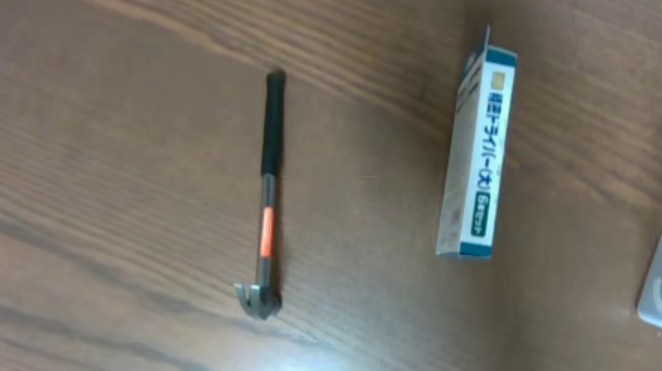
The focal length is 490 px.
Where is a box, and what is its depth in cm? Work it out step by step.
Location: (485, 97)
Endpoints: (463, 256), (491, 46)
Apparent span = √((491 − 463)² + (256 − 46)²) = 212 px
True span ≈ 13.4 cm
Depth = focal length × true span ÷ apparent span = 490 × 13.4 ÷ 212 = 31.0 cm
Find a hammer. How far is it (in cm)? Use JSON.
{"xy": [258, 301], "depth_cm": 32.6}
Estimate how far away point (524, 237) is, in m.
0.38
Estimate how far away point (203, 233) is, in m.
0.37
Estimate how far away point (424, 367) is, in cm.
36.7
